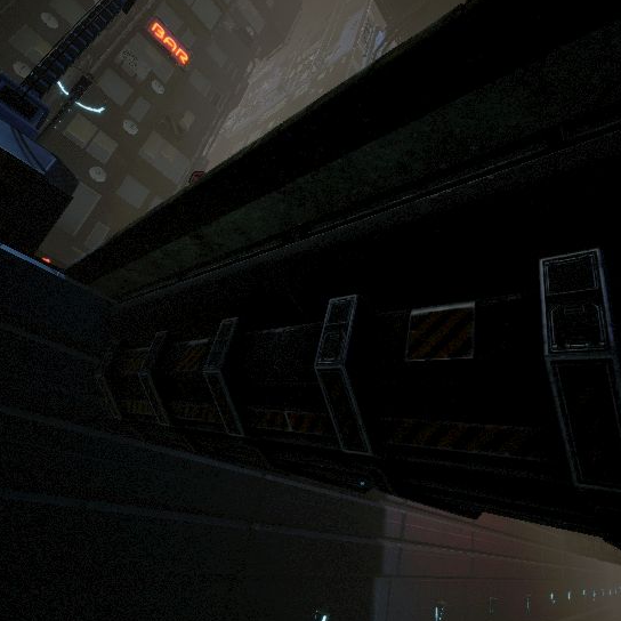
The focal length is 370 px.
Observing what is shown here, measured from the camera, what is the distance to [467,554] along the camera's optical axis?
572 inches

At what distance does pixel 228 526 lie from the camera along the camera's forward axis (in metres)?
6.93

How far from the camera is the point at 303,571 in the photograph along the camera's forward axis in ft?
26.6

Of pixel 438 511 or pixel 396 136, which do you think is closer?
pixel 396 136

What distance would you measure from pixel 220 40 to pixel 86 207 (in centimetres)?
1598

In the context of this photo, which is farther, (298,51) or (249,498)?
(298,51)

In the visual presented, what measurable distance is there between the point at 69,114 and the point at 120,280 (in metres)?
13.7

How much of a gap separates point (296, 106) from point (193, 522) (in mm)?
38672

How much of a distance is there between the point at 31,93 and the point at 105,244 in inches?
183

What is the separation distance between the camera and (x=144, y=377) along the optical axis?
4.12 metres

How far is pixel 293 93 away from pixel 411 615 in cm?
4144

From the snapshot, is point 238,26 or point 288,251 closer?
point 288,251

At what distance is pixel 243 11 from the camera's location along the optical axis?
83.6ft

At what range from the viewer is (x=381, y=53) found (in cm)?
2316

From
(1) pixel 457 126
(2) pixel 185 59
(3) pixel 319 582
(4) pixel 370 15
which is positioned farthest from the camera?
(4) pixel 370 15

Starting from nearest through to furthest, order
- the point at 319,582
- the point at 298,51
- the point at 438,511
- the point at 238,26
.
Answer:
1. the point at 319,582
2. the point at 438,511
3. the point at 238,26
4. the point at 298,51

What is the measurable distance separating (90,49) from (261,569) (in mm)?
22223

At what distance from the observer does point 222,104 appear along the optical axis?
2243cm

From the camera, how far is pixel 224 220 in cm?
363

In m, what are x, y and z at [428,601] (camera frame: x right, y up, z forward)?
(3.95, -9.65, 12.21)

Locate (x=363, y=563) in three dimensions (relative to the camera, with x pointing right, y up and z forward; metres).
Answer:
(1.41, -6.62, 9.65)

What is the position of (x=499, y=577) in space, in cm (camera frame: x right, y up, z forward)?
(863, -1212, 1660)

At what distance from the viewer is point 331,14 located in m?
42.5
